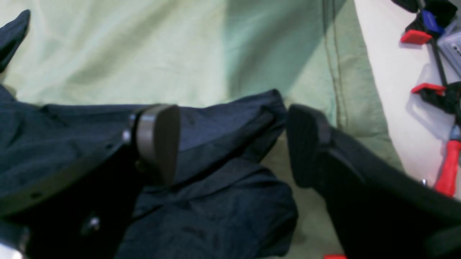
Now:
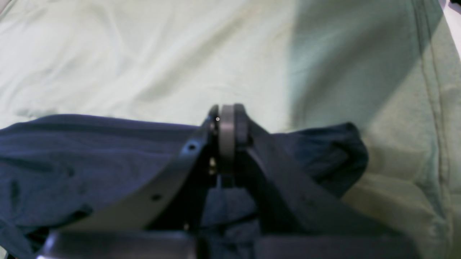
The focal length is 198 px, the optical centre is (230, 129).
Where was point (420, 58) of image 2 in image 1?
[324, 36]
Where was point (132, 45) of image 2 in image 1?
[57, 25]
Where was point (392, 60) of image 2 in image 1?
[304, 38]
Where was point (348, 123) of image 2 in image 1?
[274, 89]
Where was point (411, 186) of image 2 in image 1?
hidden
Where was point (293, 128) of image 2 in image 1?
[230, 98]
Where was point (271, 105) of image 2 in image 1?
[210, 79]
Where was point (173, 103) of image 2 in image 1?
[114, 84]
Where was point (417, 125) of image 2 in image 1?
[323, 88]
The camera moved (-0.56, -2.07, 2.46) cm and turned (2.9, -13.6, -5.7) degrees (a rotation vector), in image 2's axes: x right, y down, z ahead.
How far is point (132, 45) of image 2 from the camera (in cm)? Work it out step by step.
Same point in image 1: (57, 25)
Lens distortion: small
Corrected for the turn = (57, 25) rotated by (-2.9, 13.6, 5.7) degrees = (138, 40)
Parallax in x = 138 - 132 = 6 px, too small to triangulate
Depth ≈ 28.7 cm
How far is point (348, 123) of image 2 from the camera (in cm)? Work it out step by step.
Same point in image 1: (274, 89)
Lens distortion: small
Corrected for the turn = (274, 89) rotated by (-2.9, 13.6, 5.7) degrees = (330, 104)
Parallax in y = 104 - 123 = -19 px
Pixels from centre = 104 - 129 = -25 px
Depth = (focal length * move down - pixels from centre * move ahead) / parallax = (198 * (-2.07) - (-25) * 2.46) / (-19) = (-409.86 - (-61.5)) / (-19) = -348.36 / (-19) = 18.3 cm
